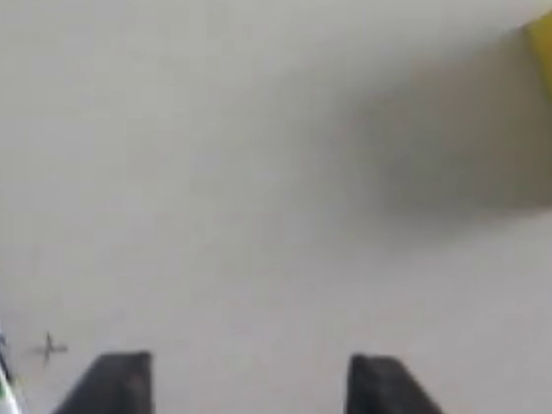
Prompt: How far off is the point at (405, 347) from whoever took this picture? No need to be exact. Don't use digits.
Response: Twenty-nine centimetres.

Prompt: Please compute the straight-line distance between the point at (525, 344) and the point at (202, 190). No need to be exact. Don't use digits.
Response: Eleven centimetres.

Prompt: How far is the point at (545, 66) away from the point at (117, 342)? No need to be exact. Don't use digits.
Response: Sixteen centimetres.

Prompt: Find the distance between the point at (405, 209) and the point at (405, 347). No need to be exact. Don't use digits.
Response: Four centimetres.

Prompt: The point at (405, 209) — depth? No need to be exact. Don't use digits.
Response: Twenty-nine centimetres.

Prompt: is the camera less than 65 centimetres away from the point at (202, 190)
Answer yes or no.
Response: Yes.

